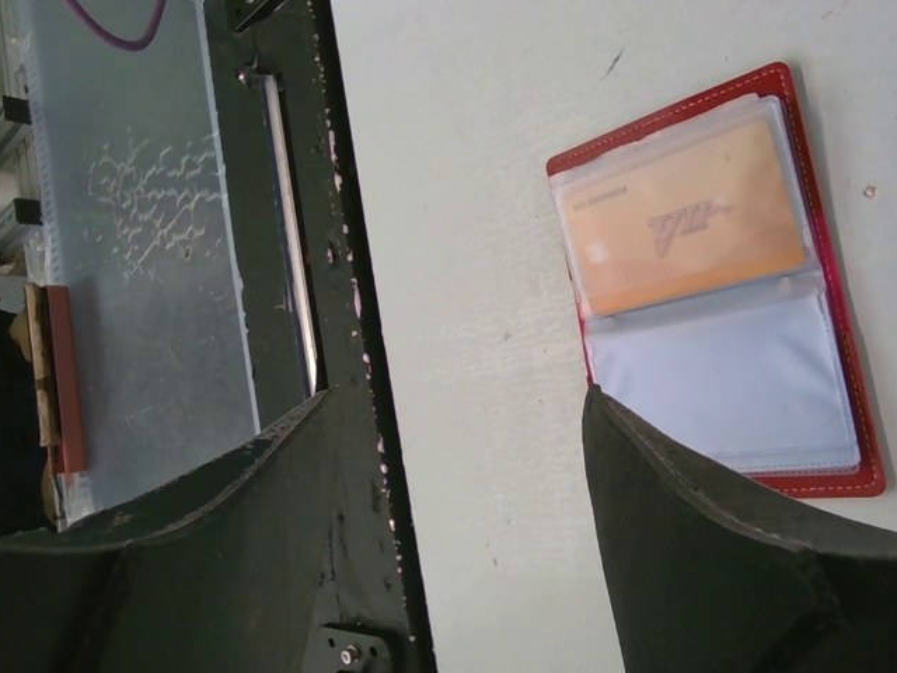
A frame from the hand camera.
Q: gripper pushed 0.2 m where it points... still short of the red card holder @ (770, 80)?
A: No
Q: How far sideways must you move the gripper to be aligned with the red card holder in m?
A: Compared with the fingertips, the red card holder sits off to the side by 0.113 m to the right.
